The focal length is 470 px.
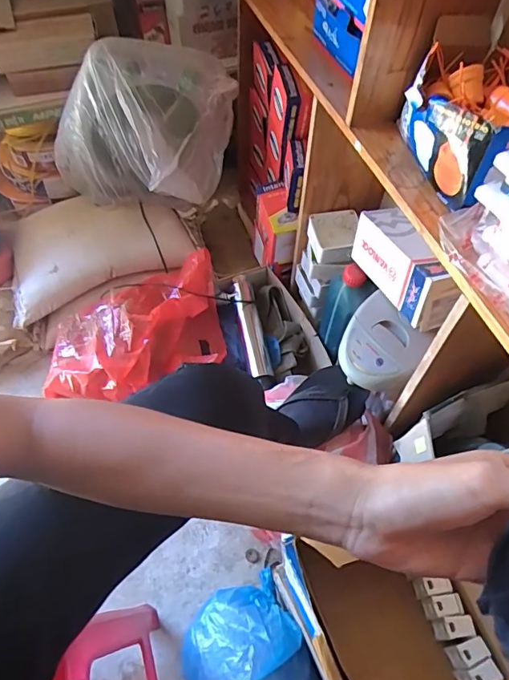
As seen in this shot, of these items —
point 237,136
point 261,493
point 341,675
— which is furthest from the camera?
point 237,136

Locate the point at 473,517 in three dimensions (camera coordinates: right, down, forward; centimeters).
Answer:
(11.9, 9.6, 25.2)

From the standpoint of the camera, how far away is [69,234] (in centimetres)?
129.8

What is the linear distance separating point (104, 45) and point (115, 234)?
447mm

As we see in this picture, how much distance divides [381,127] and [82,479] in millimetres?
708

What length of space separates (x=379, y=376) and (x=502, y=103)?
43.7 centimetres

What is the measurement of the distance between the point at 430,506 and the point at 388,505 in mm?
24

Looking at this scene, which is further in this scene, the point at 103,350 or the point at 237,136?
the point at 237,136

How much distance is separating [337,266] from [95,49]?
730mm

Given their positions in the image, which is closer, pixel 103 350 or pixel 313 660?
pixel 313 660

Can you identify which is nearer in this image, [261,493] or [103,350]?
[261,493]

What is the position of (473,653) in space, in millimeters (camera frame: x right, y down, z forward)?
(224, 321, 473)

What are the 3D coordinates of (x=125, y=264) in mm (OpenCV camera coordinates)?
(-352, -207, 1274)

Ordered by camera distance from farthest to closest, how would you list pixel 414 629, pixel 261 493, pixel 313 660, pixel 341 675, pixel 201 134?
pixel 201 134 > pixel 313 660 > pixel 414 629 > pixel 341 675 > pixel 261 493

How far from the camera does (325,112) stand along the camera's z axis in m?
0.86

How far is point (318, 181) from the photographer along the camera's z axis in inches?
39.81

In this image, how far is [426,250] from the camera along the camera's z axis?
0.82 m

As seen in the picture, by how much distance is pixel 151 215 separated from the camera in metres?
1.35

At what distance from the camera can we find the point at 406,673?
0.51 meters

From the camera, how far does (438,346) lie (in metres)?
0.67

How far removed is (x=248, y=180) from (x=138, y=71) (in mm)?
514

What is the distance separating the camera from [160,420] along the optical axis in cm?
33.7

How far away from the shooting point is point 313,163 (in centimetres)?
98.5
